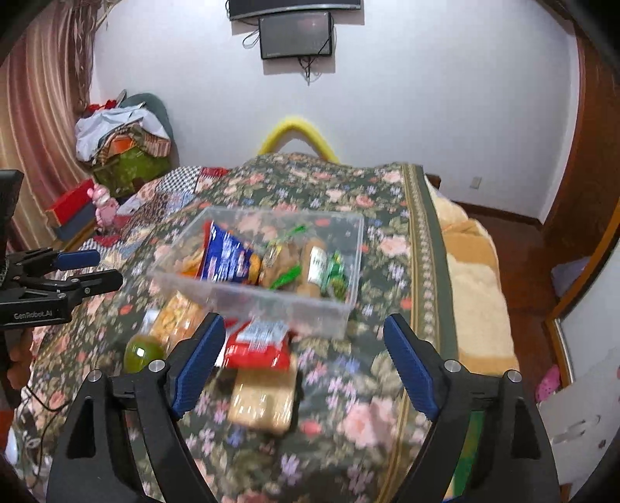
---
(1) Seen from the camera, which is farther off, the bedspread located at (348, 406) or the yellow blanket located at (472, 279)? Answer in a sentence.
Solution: Seen from the camera, of the bedspread located at (348, 406) and the yellow blanket located at (472, 279) the further one is the yellow blanket.
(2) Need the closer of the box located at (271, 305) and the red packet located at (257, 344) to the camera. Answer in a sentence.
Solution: Depth-wise, of the box located at (271, 305) and the red packet located at (257, 344), the nearer is the red packet.
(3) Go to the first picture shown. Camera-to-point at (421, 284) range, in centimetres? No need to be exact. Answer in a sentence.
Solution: The range from the camera to the point at (421, 284) is 30cm.
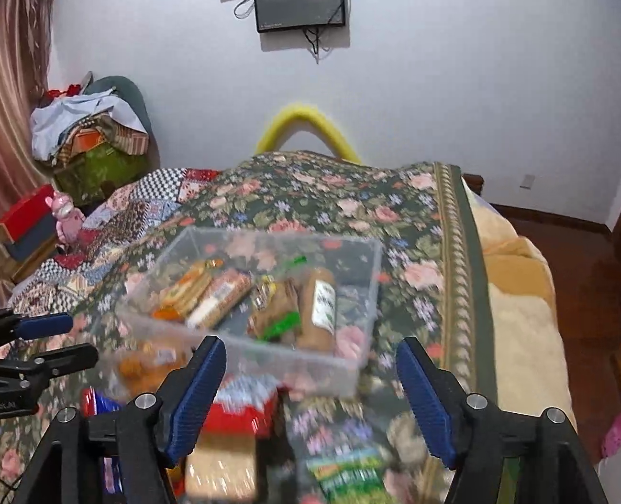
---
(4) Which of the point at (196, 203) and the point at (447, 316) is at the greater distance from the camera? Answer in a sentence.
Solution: Looking at the point at (196, 203) and the point at (447, 316), the one further back is the point at (196, 203).
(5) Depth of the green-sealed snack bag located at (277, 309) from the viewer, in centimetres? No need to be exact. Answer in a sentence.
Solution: The picture puts the green-sealed snack bag located at (277, 309) at a depth of 28cm.
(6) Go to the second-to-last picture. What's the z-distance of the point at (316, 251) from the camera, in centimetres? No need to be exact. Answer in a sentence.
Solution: Seen from the camera, the point at (316, 251) lies at a depth of 32cm.
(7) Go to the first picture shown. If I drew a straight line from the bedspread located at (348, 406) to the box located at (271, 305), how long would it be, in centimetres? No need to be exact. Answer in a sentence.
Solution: Between the bedspread located at (348, 406) and the box located at (271, 305), the distance is 13cm.
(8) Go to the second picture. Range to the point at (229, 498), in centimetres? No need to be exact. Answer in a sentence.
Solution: Relative to the camera, the point at (229, 498) sits at a depth of 15cm.
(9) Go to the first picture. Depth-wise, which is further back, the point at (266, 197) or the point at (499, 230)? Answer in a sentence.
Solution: Of the two, the point at (266, 197) and the point at (499, 230), the farther is the point at (499, 230).
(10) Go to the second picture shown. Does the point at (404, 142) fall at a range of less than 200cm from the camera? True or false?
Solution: true
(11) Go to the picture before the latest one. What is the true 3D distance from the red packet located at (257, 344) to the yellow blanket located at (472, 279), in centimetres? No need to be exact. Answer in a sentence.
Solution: The Euclidean distance from the red packet located at (257, 344) to the yellow blanket located at (472, 279) measures 32cm.
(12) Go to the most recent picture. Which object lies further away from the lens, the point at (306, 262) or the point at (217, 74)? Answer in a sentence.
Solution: Between the point at (217, 74) and the point at (306, 262), the one that lies farther from the camera is the point at (217, 74).
